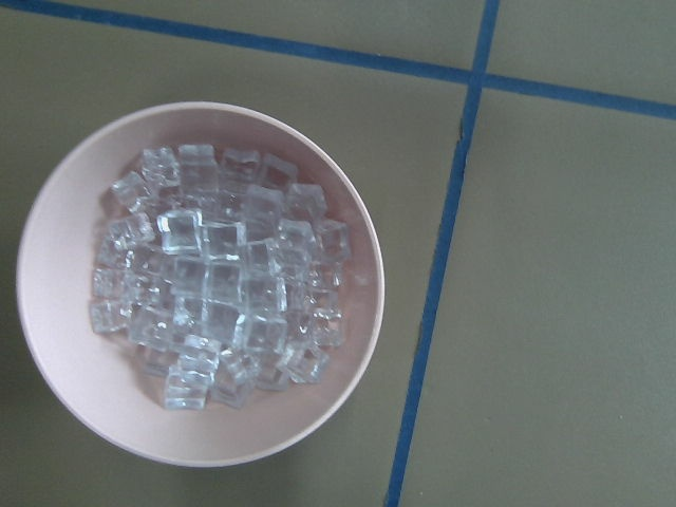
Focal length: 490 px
Input: How far from the camera would you say the point at (x=262, y=232) is? No need to be exact. Reply in plain English.
Output: Its depth is about 12 inches.
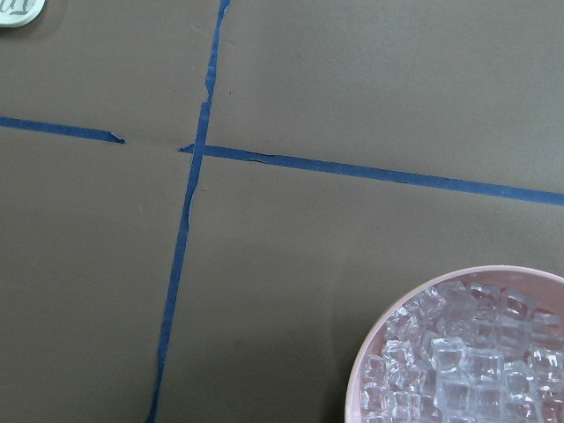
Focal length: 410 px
Input: How far from the camera would you say the point at (x=166, y=281) is? No need to be exact. Reply in plain English.
Output: Its depth is about 15 inches.
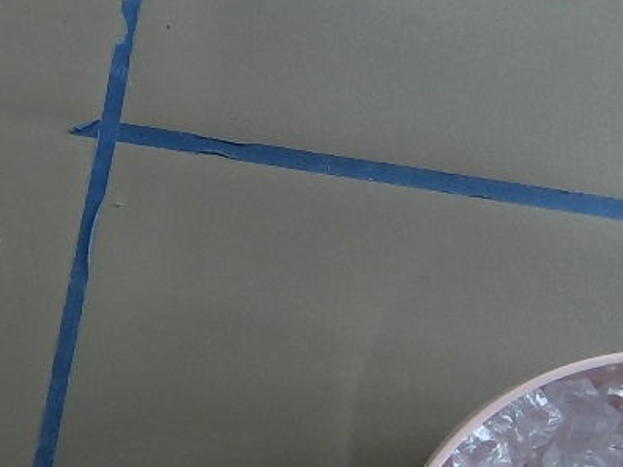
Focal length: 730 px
Input: How far from the camera would you say the point at (x=103, y=41) is? No need to be exact. Reply in plain English.
Output: Its depth is about 15 inches.
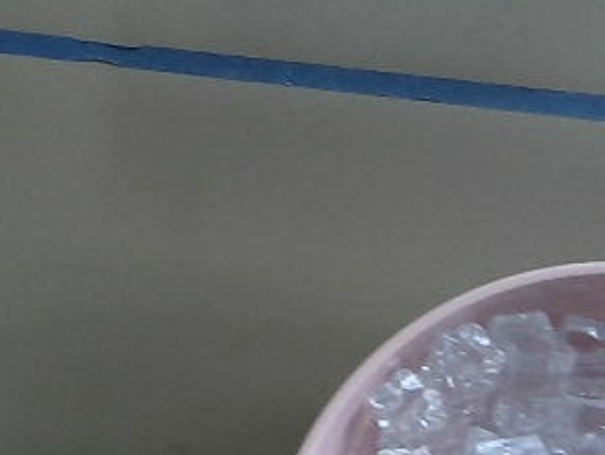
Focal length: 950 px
Input: How far from the camera would you say the point at (x=293, y=176) is? No need to be exact. Reply in plain English.
Output: Its depth is about 15 inches.
